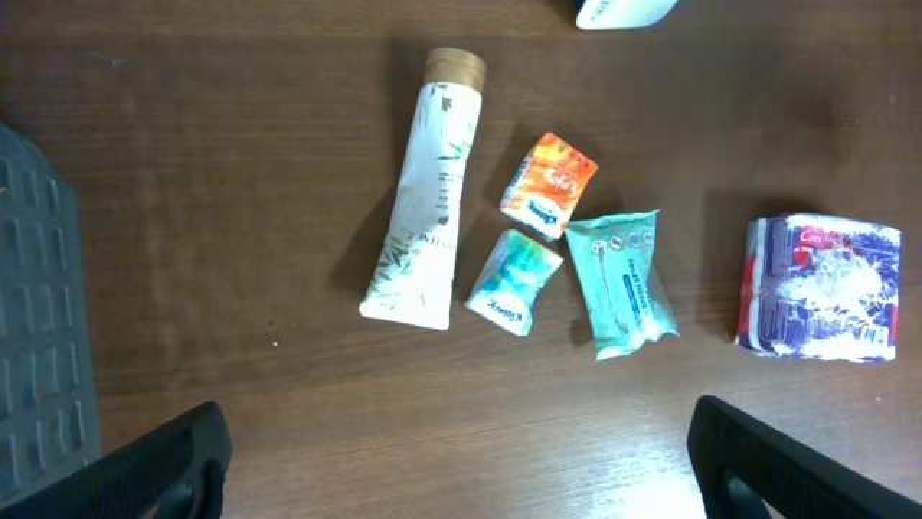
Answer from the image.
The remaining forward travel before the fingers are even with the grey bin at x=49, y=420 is 125 mm.
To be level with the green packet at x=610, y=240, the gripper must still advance 284 mm.
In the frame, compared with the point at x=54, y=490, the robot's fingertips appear higher.
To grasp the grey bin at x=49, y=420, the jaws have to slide left.
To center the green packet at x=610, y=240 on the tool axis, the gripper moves 122 mm right and 82 mm down.
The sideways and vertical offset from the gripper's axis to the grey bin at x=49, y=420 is 234 mm left and 125 mm down.
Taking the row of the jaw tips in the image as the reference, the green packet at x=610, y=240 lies above it.
